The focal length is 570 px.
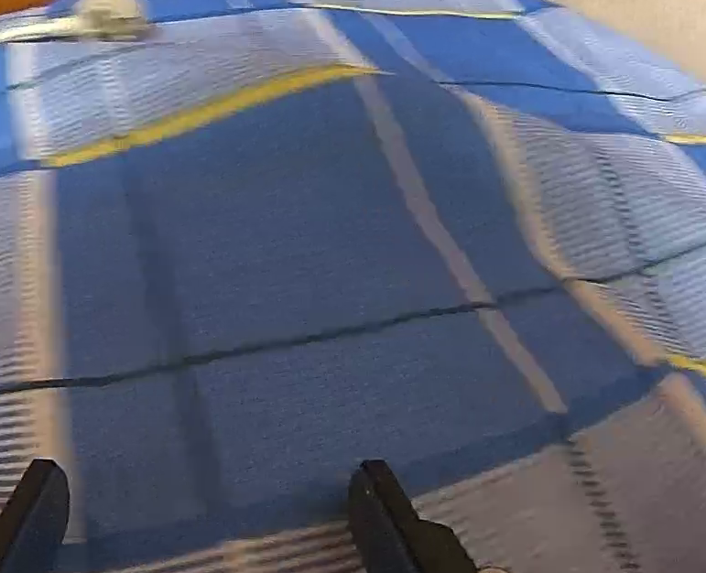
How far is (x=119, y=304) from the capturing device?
0.498 feet

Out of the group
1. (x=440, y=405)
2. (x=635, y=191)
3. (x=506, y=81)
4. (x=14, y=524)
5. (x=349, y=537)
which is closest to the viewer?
(x=14, y=524)

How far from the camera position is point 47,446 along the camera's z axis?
0.117 meters

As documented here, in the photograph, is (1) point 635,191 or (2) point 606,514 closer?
(2) point 606,514

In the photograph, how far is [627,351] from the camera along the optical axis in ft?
0.552

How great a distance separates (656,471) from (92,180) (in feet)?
0.691

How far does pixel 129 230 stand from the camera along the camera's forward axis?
17.3cm

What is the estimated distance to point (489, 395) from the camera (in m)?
0.152

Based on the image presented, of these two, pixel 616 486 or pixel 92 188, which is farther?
pixel 92 188

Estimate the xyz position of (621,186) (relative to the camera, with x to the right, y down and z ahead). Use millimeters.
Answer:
(107, -39, 201)

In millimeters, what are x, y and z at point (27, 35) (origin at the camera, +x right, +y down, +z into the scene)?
(-176, -150, 260)

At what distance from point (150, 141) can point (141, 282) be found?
0.073 m

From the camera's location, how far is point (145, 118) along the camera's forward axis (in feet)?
0.676

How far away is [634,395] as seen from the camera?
0.513 feet

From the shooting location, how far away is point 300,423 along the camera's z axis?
136 millimetres

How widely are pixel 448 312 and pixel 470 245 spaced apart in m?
0.034

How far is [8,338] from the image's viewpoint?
0.446 ft

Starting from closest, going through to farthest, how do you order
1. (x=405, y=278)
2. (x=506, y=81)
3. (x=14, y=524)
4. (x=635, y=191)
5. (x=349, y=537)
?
(x=14, y=524), (x=349, y=537), (x=405, y=278), (x=635, y=191), (x=506, y=81)

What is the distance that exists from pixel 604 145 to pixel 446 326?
0.573 ft

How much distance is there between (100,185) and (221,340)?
0.084 m

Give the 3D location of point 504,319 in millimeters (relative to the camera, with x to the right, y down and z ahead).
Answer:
(48, 10, 173)

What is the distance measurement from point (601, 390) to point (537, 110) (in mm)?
179

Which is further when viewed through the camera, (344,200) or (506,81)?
(506,81)
